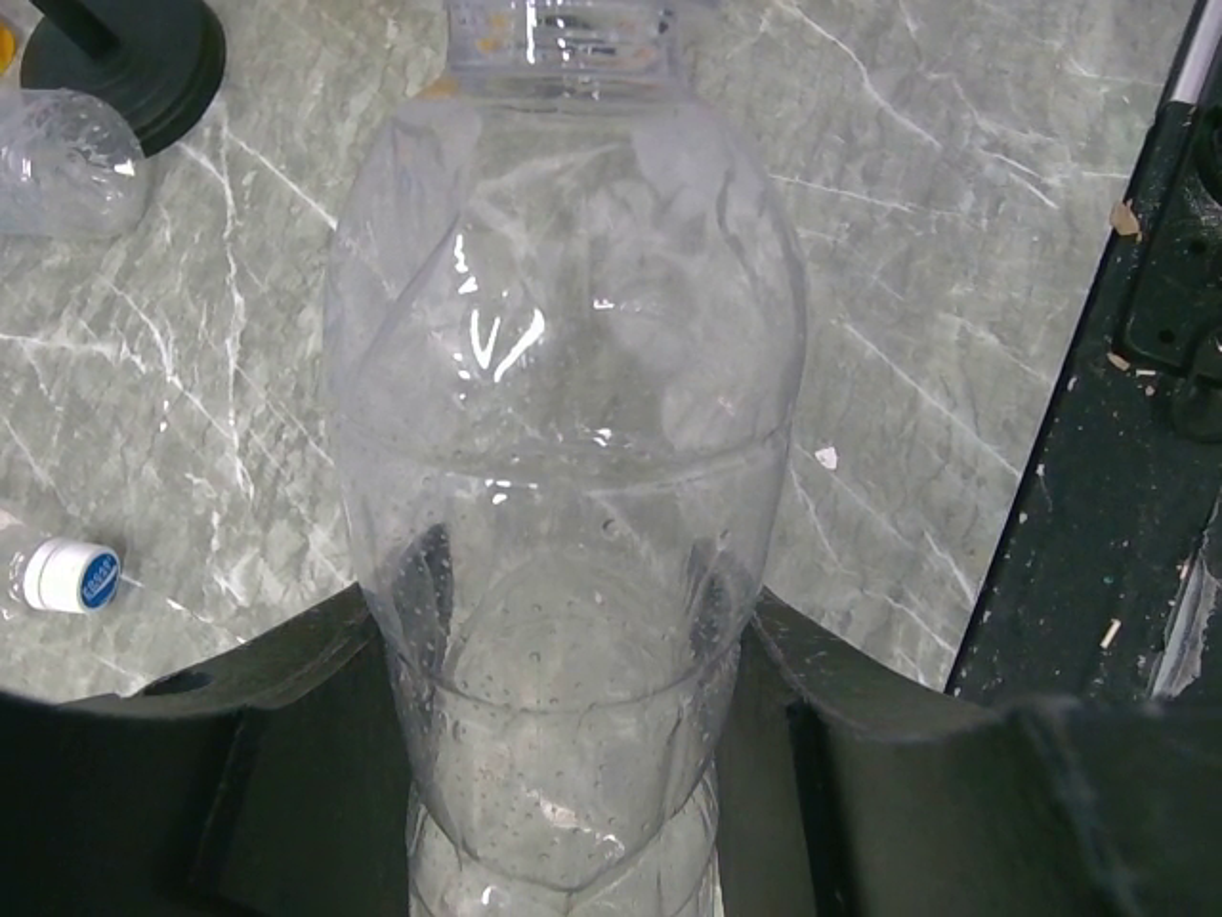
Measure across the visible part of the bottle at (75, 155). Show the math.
Actual size ~ 6.7 cm
Edge pixels: (75, 92), (75, 237)
Size in the image = 237 - 92 = 145 px
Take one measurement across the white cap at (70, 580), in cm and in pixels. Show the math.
Actual size ~ 3.0 cm
Edge pixels: (68, 612), (74, 542)
Size in the image = sqrt((74 - 68)**2 + (612 - 542)**2) = 70 px
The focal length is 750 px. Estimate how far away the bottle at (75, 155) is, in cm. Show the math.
Distance from the camera = focal length * actual size / size in the image = 750 * 6.7 / 145 = 34.7 cm
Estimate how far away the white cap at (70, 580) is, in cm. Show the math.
Distance from the camera = focal length * actual size / size in the image = 750 * 3.0 / 70 = 32.1 cm
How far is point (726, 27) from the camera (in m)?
0.354
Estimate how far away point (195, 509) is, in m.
0.341
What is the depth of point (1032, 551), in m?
0.286
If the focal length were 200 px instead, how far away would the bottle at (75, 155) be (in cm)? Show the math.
Distance from the camera = focal length * actual size / size in the image = 200 * 6.7 / 145 = 9.2 cm
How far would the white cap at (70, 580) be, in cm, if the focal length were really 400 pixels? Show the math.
Distance from the camera = focal length * actual size / size in the image = 400 * 3.0 / 70 = 17.1 cm
